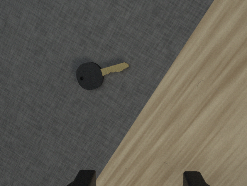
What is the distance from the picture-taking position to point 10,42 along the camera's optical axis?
0.688 ft

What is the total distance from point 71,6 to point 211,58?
0.462 feet

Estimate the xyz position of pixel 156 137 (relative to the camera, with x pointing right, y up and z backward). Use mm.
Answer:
(34, -46, -195)

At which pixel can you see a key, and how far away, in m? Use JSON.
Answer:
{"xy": [95, 74], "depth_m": 0.191}

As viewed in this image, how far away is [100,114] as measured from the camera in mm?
203

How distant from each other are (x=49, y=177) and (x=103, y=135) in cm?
9.1

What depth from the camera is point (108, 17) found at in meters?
0.181

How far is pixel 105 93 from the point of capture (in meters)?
0.197

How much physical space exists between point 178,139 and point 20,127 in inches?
7.09

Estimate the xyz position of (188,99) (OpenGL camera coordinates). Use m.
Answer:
(0.063, -0.007, -0.180)

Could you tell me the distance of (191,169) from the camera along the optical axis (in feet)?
0.633

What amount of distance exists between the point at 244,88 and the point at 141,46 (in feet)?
0.335

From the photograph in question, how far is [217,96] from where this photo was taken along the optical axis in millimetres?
173

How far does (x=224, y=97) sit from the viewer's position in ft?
0.563

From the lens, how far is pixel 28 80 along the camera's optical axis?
8.42 inches
